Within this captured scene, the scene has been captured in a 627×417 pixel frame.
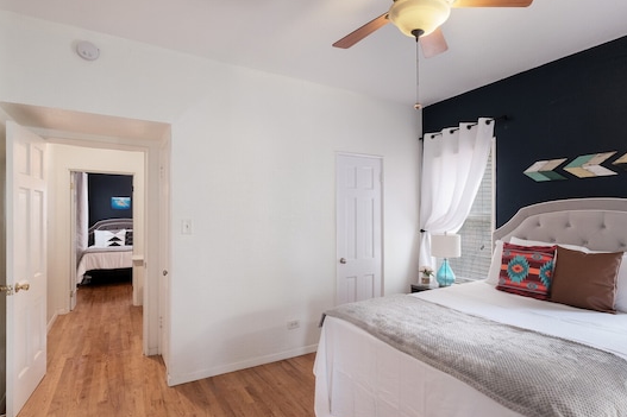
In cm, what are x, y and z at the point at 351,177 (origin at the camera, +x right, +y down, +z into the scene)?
(42, -33, 382)

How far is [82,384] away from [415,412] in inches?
107

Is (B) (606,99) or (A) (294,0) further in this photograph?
(B) (606,99)

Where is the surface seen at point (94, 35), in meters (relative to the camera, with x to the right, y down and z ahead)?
(-1.59, -1.26, 2.71)

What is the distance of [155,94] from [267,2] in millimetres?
1190

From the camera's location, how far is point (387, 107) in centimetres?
406

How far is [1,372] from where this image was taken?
2.53 meters

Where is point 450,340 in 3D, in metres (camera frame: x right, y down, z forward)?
(0.65, 0.63, 1.61)

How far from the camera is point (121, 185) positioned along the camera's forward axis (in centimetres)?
864

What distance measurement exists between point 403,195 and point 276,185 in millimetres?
1614

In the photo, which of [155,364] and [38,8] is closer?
[38,8]

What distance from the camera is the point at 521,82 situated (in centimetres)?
325

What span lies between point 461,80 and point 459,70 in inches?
9.8

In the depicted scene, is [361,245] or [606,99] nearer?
[606,99]

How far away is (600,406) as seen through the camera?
3.67ft

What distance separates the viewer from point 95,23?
2.59 meters

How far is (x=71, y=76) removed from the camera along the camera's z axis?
8.61 ft

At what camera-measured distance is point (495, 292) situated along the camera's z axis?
8.55ft

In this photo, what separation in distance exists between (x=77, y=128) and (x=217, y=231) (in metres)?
1.44

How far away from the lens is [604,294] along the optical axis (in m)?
2.08

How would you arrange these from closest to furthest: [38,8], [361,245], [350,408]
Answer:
1. [350,408]
2. [38,8]
3. [361,245]

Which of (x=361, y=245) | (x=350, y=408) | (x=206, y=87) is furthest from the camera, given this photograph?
(x=361, y=245)

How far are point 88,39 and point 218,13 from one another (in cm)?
102
